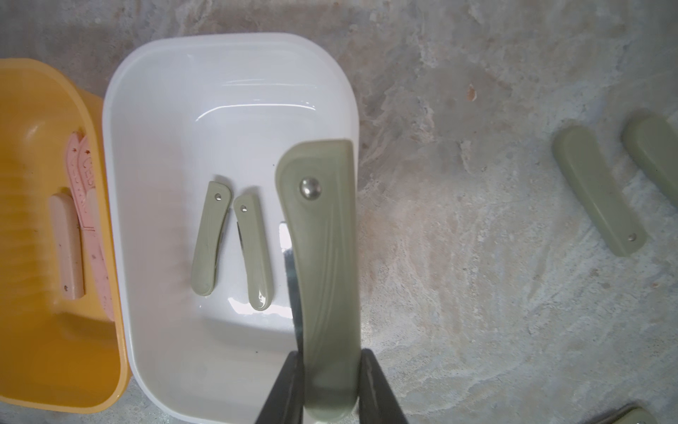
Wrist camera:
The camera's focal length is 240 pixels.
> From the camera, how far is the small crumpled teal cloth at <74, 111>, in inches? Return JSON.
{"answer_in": null}
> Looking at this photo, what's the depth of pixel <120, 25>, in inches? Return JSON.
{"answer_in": 8.4}
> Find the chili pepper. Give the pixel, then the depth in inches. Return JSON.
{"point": null, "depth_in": null}
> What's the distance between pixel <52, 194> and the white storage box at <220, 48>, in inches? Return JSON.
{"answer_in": 9.8}
